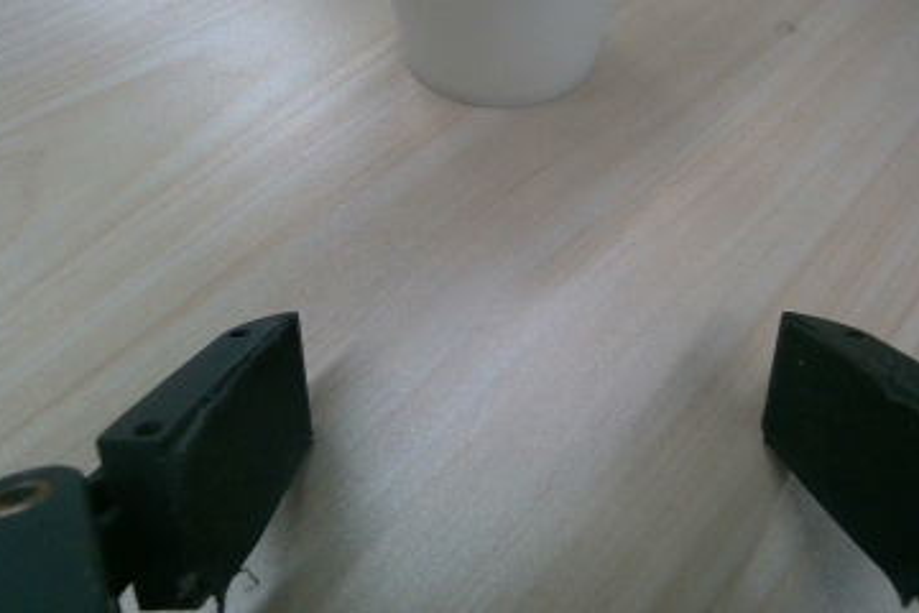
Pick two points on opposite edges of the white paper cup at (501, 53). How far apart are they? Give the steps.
Physical size ≈ 5.1 cm
Edge pixels: (404, 53), (598, 53)
Size in the image = 598 - 404 = 194 px
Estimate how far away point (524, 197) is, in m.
0.13
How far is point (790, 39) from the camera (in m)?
0.16
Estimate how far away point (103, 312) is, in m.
0.12
